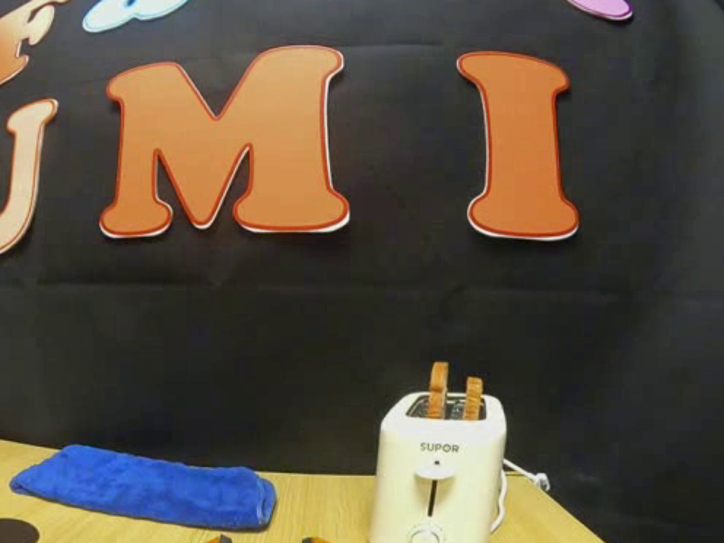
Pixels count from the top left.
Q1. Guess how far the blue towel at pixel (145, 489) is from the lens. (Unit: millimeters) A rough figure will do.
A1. 456

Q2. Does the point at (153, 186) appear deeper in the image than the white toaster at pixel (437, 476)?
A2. yes

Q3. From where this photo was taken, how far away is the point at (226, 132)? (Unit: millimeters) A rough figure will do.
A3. 571

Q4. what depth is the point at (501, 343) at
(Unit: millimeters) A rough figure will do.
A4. 545

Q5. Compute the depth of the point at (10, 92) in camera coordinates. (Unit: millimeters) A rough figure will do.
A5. 626

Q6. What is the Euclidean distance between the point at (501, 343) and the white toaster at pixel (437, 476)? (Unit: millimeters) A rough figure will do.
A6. 248

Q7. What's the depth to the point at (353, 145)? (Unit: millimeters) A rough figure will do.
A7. 555

